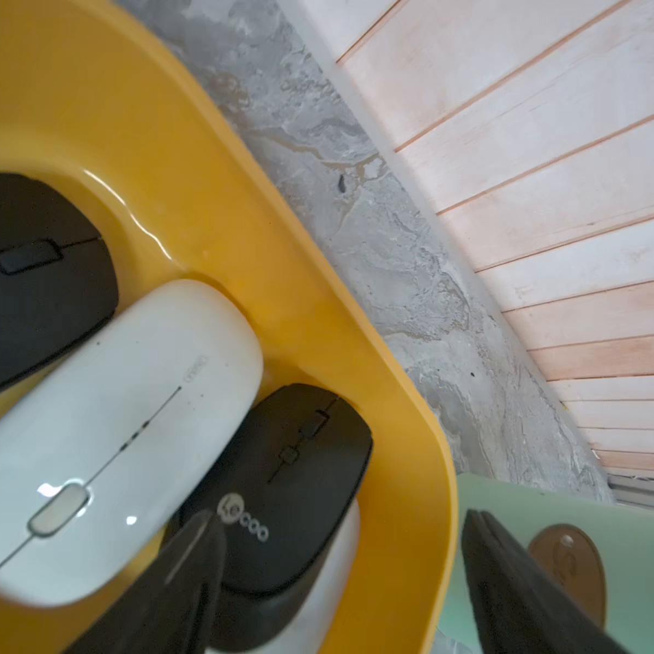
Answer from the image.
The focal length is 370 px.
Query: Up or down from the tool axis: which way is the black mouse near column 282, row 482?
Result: down
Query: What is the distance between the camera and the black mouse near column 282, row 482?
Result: 13.8 centimeters
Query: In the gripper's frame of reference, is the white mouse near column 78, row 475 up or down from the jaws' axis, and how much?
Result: up: 0.7 centimeters
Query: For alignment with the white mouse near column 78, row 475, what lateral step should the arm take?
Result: left: 7.5 centimeters
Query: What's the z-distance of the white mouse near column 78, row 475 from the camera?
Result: 10.2 centimeters
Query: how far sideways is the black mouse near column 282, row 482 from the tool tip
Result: left: 2.5 centimeters
